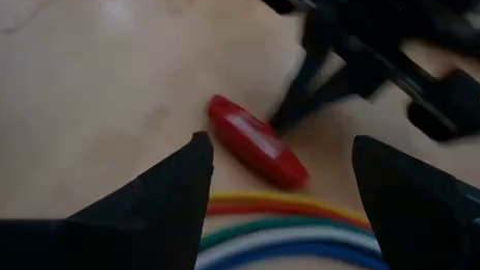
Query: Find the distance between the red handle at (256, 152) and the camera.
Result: The depth is 19.5 cm.
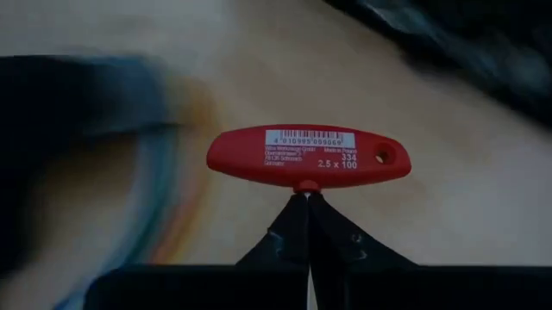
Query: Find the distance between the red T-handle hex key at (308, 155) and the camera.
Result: The depth is 10.5 cm.
